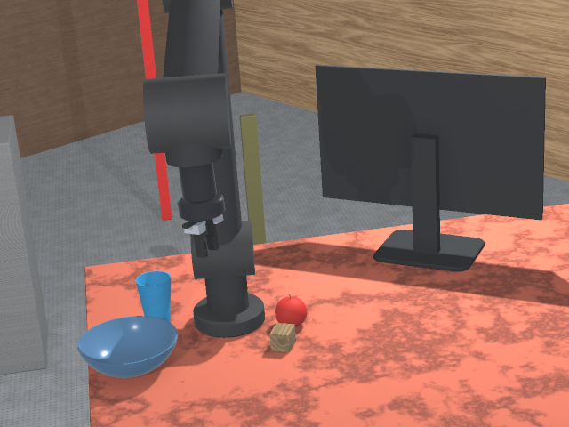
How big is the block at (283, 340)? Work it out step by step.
True size ≈ 5.6 cm
Endpoints: (283, 323), (283, 351)
Apparent size = 351 - 323 = 28 px
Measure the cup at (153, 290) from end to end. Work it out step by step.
True size ≈ 9.4 cm
Endpoints: (153, 271), (153, 316)
Apparent size = 316 - 271 = 45 px
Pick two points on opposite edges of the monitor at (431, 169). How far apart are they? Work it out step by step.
True size ≈ 50.2 cm
Endpoints: (321, 164), (543, 176)
Apparent size = √((543 - 321)² + (176 - 164)²) = 222 px
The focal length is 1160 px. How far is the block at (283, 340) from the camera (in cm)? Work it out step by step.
Depth = focal length · true size / apparent size = 1160 · 5.6 / 28 = 232.0 cm
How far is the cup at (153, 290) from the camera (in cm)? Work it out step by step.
Depth = focal length · true size / apparent size = 1160 · 9.4 / 45 = 242.3 cm
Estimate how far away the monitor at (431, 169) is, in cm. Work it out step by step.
Depth = focal length · true size / apparent size = 1160 · 50.2 / 222 = 262.3 cm
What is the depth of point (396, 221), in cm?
487.4
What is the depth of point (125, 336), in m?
2.269
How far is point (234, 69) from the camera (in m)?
6.737
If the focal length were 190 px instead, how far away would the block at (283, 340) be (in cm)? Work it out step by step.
Depth = focal length · true size / apparent size = 190 · 5.6 / 28 = 38.0 cm
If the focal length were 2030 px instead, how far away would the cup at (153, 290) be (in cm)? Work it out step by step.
Depth = focal length · true size / apparent size = 2030 · 9.4 / 45 = 424.0 cm
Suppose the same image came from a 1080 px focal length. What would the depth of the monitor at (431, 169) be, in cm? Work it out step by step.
Depth = focal length · true size / apparent size = 1080 · 50.2 / 222 = 244.2 cm
